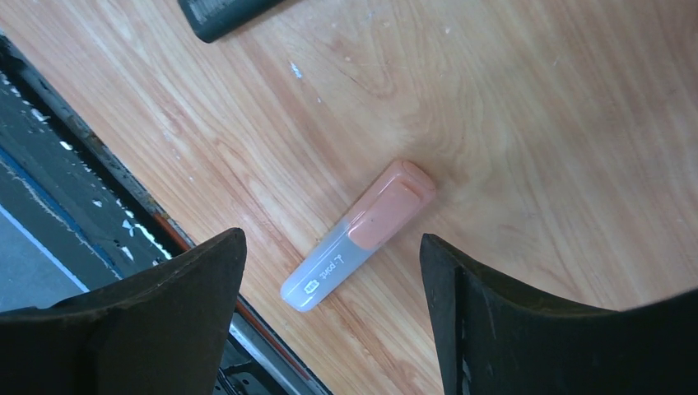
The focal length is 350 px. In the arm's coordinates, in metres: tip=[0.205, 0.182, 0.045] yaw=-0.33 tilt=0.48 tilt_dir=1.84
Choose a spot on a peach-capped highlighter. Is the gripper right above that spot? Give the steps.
Peach-capped highlighter: pixel (401, 192)
Going straight down, the gripper lands at: (348, 209)
Gap right in the image ≈ 0.025 m
Gap up in the image ≈ 0.016 m
Image right, in the arm's axes = (cos(yaw), sin(yaw)) = (cos(-0.33), sin(-0.33)) = (0.946, -0.324)
Image up, in the arm's axes = (-sin(yaw), cos(yaw)) = (0.324, 0.946)
Move = gap right × image right + gap up × image up = 0.025 × (0.946, -0.324) + 0.016 × (0.324, 0.946) = (0.029, 0.007) m
Target = tip + move = (0.205, 0.182) + (0.029, 0.007) = (0.234, 0.189) m
Distance to move = √(0.029² + 0.007²) = 0.030 m
Lined up (within 0.02 m)? 0.030 ≥ 0.02, so no
